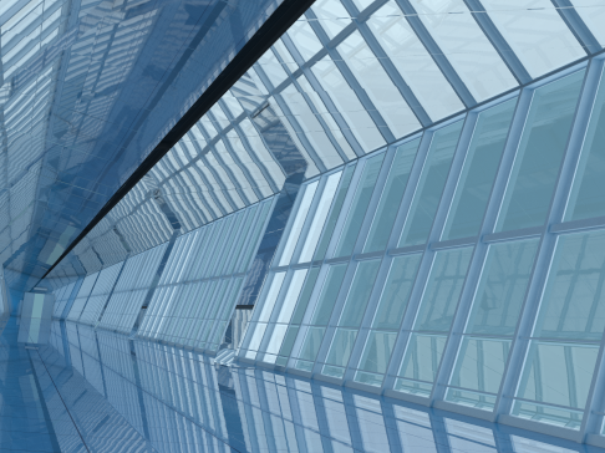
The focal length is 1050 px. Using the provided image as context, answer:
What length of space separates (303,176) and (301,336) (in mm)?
3370

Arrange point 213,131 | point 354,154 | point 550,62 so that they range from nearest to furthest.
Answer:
point 550,62
point 213,131
point 354,154

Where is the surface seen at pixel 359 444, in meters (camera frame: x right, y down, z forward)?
(0.42, 1.59, 8.71)

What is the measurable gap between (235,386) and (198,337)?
1901cm

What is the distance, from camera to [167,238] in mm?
50360

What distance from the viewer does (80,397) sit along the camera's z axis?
10771 millimetres

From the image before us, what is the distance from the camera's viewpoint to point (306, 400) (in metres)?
13.8

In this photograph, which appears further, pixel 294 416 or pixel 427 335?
pixel 427 335

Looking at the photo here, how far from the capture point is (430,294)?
115 ft

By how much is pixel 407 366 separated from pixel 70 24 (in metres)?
23.8

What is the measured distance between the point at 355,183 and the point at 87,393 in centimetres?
1266

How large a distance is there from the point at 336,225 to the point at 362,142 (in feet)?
9.99

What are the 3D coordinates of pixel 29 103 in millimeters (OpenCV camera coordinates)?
(-4589, -2019, 17646)

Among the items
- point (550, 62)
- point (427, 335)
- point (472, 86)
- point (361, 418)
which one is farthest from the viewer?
point (427, 335)

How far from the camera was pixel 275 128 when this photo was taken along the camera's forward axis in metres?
17.3

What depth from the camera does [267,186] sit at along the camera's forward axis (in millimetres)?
28058

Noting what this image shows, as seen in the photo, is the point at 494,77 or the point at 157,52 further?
the point at 494,77

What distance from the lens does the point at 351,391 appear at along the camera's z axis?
56.3 feet

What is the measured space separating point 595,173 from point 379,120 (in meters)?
22.9

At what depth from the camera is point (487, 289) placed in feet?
115

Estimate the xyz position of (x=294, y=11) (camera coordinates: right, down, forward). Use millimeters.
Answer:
(-71, -2047, 10067)

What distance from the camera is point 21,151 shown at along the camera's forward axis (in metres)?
23.4
